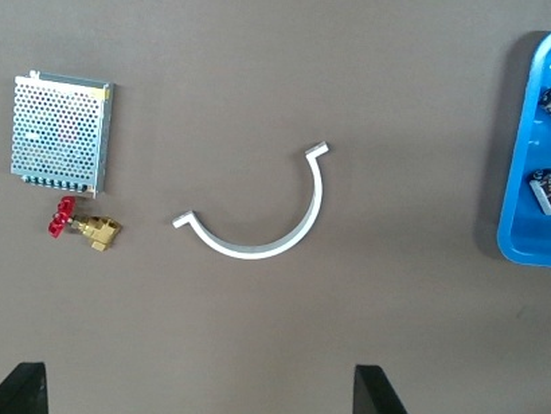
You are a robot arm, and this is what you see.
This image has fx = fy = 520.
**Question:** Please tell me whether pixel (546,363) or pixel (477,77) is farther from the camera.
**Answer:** pixel (546,363)

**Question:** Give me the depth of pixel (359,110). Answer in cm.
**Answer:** 60.1 centimeters

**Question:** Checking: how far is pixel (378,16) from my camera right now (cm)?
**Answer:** 57.7 centimeters

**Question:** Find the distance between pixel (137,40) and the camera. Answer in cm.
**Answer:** 57.1 centimeters

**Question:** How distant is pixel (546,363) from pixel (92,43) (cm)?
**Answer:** 68.3 centimeters

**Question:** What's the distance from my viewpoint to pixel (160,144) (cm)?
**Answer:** 60.1 centimeters

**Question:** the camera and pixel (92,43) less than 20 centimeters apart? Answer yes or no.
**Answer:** no

